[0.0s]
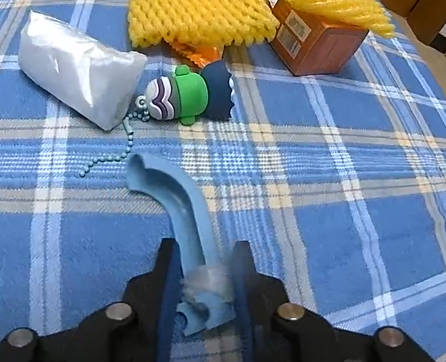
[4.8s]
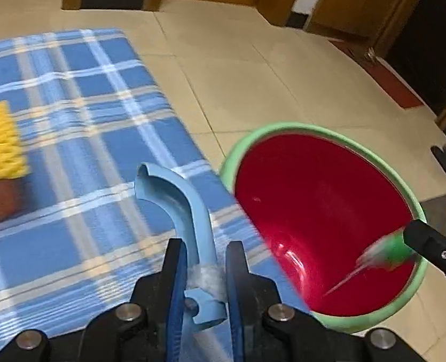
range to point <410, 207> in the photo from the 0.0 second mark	180 millimetres
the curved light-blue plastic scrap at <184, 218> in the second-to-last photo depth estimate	135 millimetres
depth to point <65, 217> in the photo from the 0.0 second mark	123 millimetres
